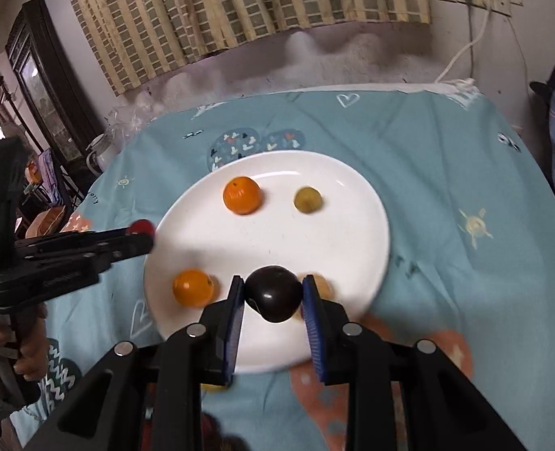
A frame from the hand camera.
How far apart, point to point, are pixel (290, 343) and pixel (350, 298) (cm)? The distance from pixel (290, 343) to pixel (350, 298) is 6 centimeters.
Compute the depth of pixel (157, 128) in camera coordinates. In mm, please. Looking through the camera, pixel (157, 128) is about 598 millimeters away.
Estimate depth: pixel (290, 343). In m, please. From the viewpoint of this photo, pixel (290, 343) is 0.18 meters away.
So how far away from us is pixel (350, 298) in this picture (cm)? From the lens, pixel (350, 298) is about 18 centimeters away.
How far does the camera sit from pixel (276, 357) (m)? The range from the camera to pixel (276, 357) is 0.17 meters.
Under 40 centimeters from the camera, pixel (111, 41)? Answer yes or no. no
